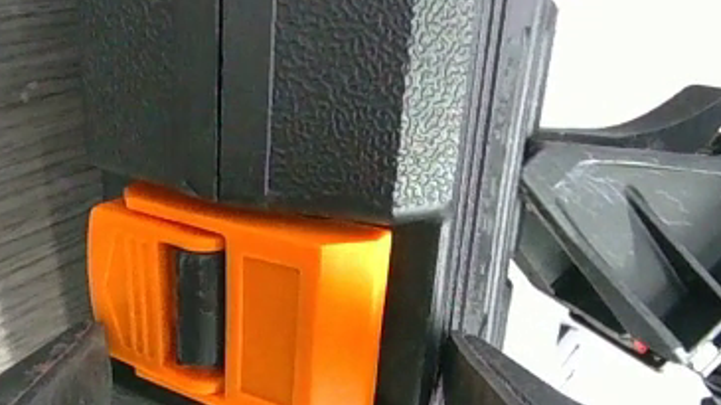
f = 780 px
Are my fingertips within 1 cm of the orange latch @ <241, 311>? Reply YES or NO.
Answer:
NO.
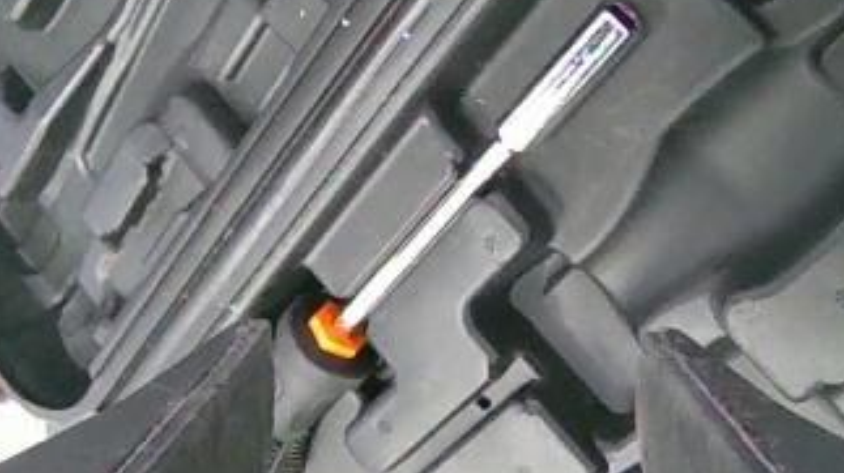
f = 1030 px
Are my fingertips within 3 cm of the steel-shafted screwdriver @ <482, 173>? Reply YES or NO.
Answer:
NO.
